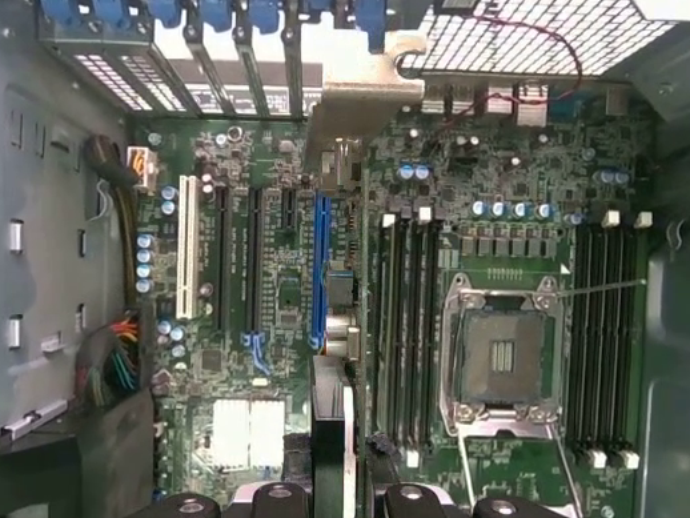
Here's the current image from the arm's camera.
### I want to know how far the gpu located at [331, 494] is from the camera.
A. 0.217 meters B. 0.122 meters
B

### does pixel [662, 183] exceed 0.57 meters in distance from the camera
A. No B. Yes
A

### Which is farther away in this picture, pixel [602, 294] or pixel [32, 123]?
A. pixel [32, 123] B. pixel [602, 294]
B

### How far away does pixel [300, 55] sit from the point where this was shot?
A. 0.235 meters B. 0.458 meters C. 0.895 meters
A

### Compute the depth of pixel [301, 209] in camera coordinates.
A. 0.156 meters B. 0.326 meters C. 0.074 meters
B

### i need the depth for pixel [556, 115]
A. 1.129 meters B. 0.615 meters C. 0.335 meters D. 2.073 meters
C

### Determine the distance from the gpu located at [331, 494] to pixel [449, 211].
A. 0.338 meters B. 0.237 meters C. 0.117 meters D. 0.166 meters
B

